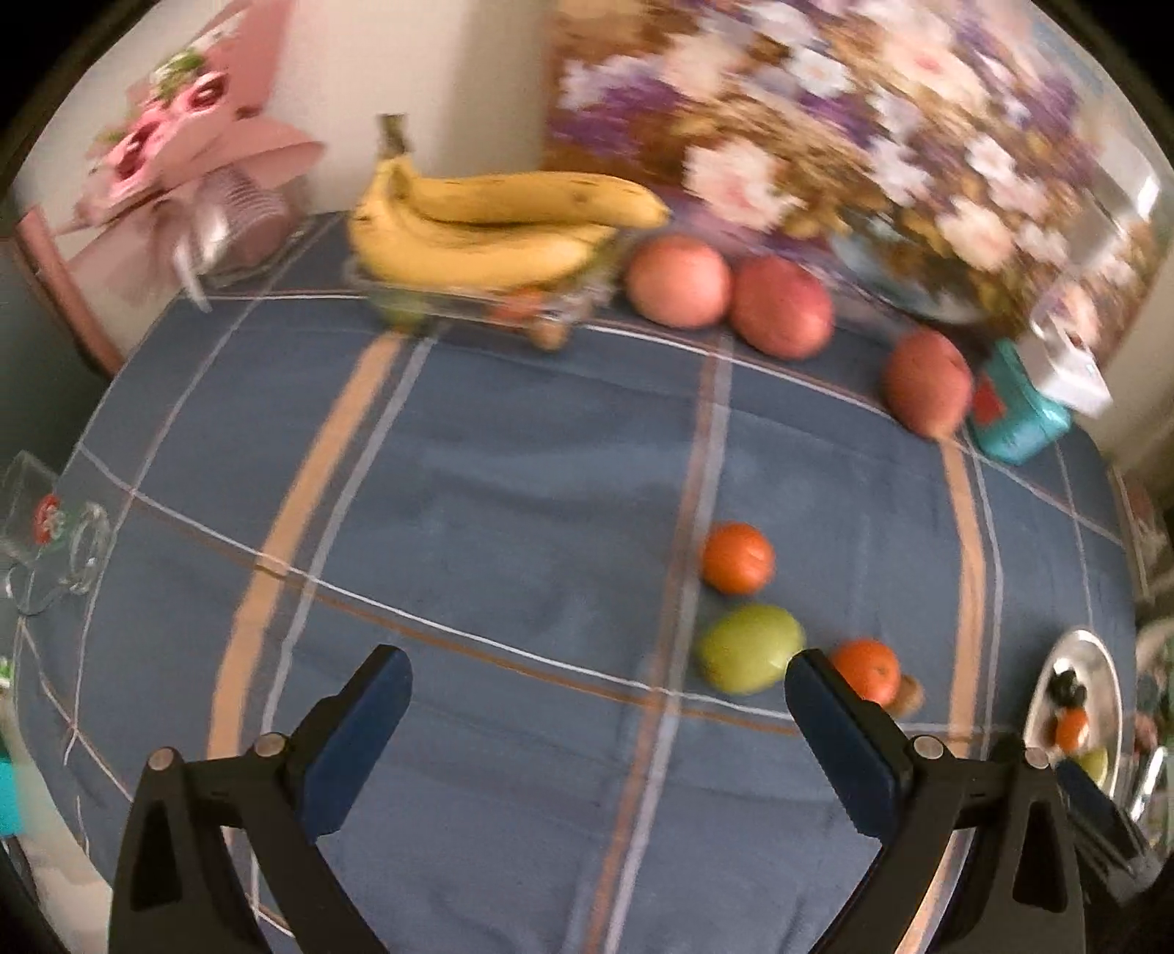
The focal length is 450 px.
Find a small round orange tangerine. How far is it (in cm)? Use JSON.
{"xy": [735, 558], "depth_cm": 21.0}
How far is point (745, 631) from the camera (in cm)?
19.0
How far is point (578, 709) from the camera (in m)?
0.200
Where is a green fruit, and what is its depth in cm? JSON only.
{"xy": [748, 650], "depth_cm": 18.6}
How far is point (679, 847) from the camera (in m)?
0.173
